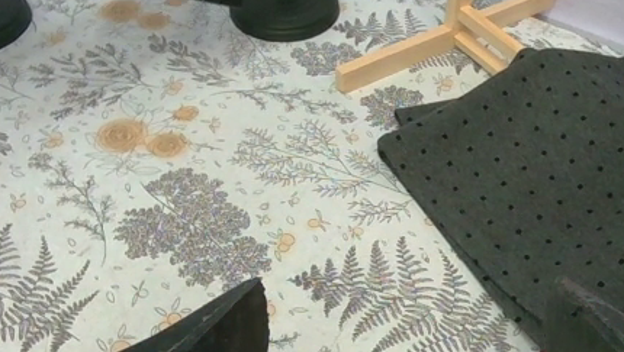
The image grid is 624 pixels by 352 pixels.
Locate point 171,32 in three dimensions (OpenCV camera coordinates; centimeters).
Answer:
(-13.2, -13.8, 64.4)

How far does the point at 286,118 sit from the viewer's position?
1.828 ft

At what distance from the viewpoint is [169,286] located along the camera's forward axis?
1.465 feet

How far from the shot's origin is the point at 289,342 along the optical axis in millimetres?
412

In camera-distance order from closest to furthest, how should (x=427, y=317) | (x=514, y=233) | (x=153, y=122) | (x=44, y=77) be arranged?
(x=427, y=317), (x=514, y=233), (x=153, y=122), (x=44, y=77)

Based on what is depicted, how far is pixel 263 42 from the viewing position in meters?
0.629

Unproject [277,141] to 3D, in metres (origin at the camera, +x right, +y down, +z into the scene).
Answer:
(-0.026, -0.028, 0.537)

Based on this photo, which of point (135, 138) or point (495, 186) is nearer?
point (495, 186)

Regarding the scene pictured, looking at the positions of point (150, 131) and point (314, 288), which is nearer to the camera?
point (314, 288)

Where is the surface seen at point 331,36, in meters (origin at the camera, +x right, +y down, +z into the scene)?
(0.022, -0.137, 0.634)

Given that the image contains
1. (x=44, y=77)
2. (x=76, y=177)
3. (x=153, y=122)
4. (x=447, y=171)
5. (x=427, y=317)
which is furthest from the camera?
(x=44, y=77)

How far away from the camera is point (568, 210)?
1.464ft

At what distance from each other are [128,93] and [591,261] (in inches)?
16.29

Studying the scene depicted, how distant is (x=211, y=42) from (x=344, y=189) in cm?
22.7

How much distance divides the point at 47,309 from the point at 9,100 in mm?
225

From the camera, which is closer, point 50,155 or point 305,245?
point 305,245

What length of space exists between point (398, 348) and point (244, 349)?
29.5cm

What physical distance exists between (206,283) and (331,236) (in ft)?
0.308

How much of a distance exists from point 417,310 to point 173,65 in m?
0.333

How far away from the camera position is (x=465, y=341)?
1.323 ft

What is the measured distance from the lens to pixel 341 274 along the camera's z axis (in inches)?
17.53

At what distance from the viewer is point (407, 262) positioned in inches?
17.65

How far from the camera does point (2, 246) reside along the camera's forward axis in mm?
478
